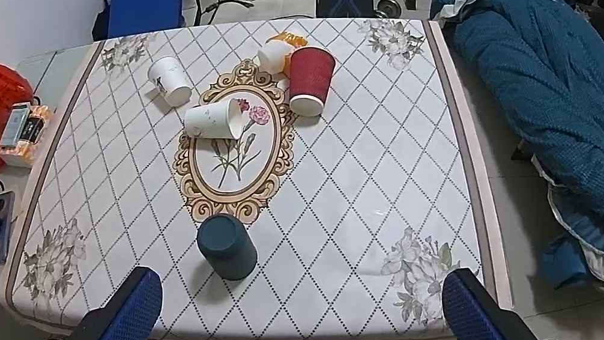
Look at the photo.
Which direction, right or left, would a robot push the red ribbed cup at (311, 65) to get it to the small white cup at (218, 119)?
left
To get to the red ribbed cup at (311, 65), what vertical direction in the photo does the small white cup at (218, 119) need to move in?
up
Check this for me: is the red ribbed cup at (311, 65) wider than 4 centimeters? Yes or no?
Yes.
